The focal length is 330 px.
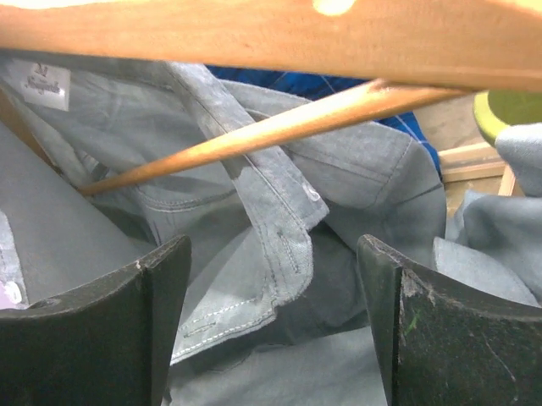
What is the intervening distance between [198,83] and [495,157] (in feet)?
1.120

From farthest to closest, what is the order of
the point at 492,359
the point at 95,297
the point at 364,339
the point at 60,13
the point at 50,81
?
the point at 364,339, the point at 50,81, the point at 60,13, the point at 95,297, the point at 492,359

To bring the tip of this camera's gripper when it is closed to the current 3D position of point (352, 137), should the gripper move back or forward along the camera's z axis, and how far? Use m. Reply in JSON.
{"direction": "forward", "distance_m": 0.042}

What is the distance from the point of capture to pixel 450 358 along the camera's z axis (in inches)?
2.72

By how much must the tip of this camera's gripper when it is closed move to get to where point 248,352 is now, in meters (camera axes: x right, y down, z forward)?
(-0.018, 0.084, 0.078)

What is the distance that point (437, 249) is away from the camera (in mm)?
211

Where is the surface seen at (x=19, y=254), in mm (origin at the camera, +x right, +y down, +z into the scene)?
(-131, 24, 167)

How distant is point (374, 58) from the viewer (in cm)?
7.3

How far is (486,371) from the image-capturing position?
0.061 m

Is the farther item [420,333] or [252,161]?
[252,161]

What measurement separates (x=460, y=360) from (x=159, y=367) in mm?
88

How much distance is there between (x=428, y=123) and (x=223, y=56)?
529 millimetres

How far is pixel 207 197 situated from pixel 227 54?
137 mm

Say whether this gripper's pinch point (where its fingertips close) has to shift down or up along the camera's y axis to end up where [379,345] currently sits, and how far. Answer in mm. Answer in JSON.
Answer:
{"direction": "down", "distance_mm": 33}

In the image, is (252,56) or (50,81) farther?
(50,81)

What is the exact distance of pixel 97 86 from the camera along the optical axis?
0.192 m

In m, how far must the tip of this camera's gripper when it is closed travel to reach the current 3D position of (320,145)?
0.074

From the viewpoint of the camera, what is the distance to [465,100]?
0.519m

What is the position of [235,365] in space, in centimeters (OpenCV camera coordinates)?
(-2.8, 10.7, 22.3)

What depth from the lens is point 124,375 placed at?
0.083m

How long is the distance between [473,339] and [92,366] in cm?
7.7

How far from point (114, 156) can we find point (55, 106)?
0.042 m

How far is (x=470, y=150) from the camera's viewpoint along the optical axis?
36.4 cm

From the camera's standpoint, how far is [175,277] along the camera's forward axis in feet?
0.407

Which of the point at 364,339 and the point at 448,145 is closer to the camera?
the point at 364,339

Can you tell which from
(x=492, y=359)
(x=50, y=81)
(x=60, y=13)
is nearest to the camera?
(x=492, y=359)

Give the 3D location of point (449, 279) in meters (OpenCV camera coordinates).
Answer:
(0.049, 0.021, 0.094)
